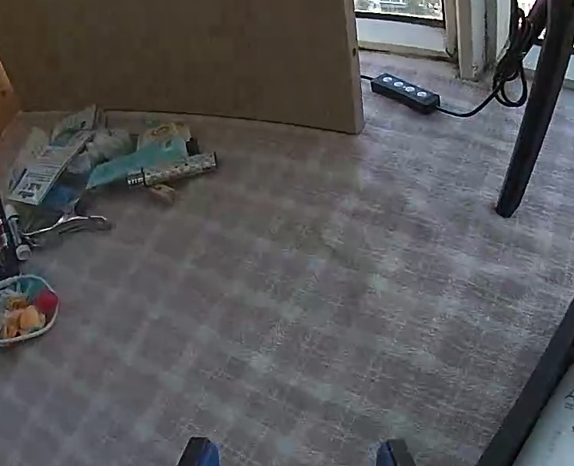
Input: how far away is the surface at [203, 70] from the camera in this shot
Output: ~16.9 inches.
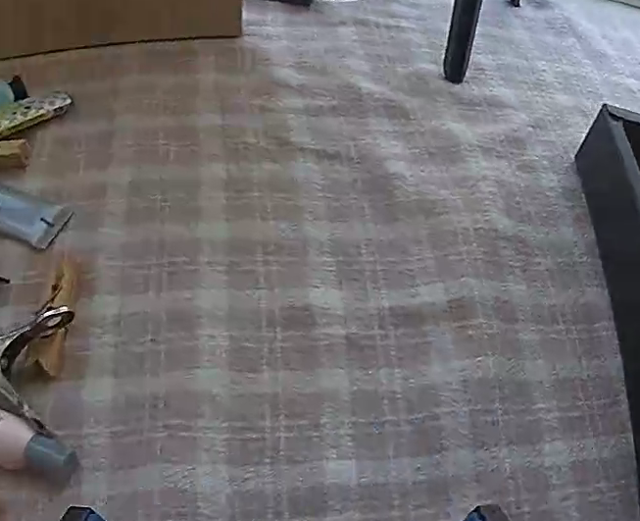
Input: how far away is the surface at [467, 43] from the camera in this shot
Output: ~14.3 inches.
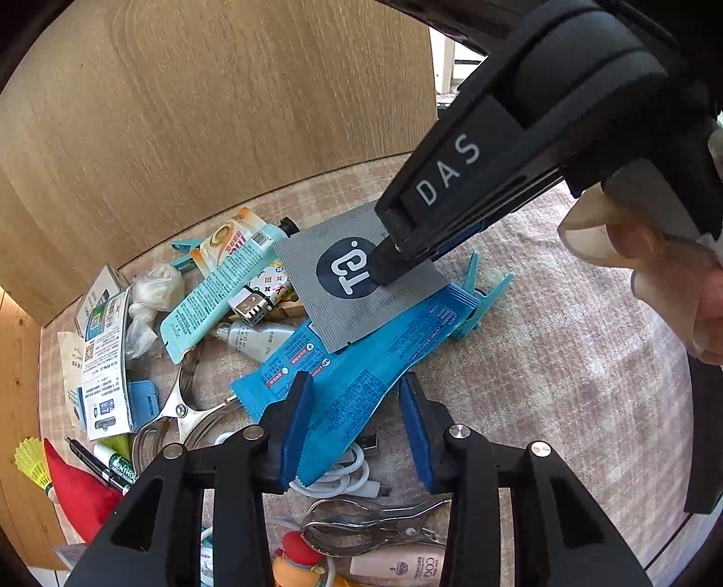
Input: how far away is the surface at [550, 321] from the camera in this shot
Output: ~5.5 inches.
